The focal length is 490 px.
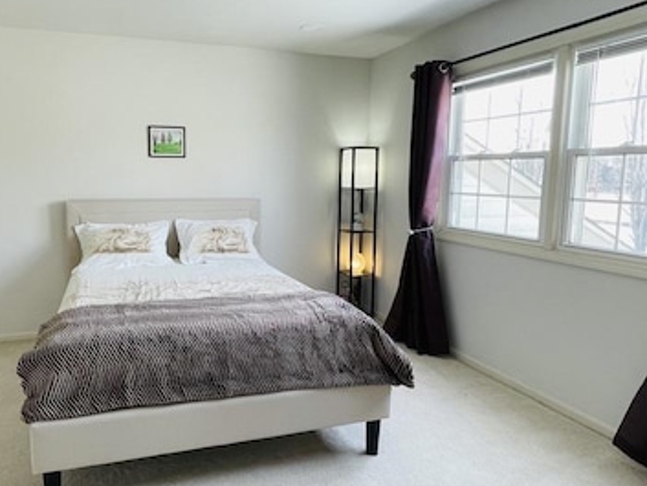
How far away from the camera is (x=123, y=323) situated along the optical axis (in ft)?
7.07

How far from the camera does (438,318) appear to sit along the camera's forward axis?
390cm

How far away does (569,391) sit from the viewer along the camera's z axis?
3.06 metres

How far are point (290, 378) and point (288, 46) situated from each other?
10.3 ft

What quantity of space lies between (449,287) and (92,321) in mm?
2696

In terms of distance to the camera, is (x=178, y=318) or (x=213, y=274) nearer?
(x=178, y=318)

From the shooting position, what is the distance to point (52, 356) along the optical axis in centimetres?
186

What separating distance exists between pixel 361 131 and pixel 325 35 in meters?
1.11

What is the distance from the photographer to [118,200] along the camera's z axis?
12.9ft

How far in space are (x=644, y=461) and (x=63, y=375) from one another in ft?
8.53

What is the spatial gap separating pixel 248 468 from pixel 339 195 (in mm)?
2991

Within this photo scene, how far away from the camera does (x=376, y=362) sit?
7.98ft

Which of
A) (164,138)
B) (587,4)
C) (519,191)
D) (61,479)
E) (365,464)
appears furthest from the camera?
(164,138)

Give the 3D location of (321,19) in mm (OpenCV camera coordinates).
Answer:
(-44, -1636, 3588)

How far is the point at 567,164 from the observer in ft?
10.1

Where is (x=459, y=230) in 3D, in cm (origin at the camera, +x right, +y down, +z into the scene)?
(97, -10, 386)

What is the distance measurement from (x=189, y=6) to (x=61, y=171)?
1703 millimetres

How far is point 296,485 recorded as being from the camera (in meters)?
2.21

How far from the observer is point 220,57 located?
4.20 meters

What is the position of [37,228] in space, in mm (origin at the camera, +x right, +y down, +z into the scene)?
(-2367, -123, 3715)

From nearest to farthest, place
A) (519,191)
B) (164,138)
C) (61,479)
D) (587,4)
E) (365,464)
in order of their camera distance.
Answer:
(61,479)
(365,464)
(587,4)
(519,191)
(164,138)

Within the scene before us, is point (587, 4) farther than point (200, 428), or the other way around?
point (587, 4)

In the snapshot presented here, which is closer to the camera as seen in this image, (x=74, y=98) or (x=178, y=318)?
(x=178, y=318)
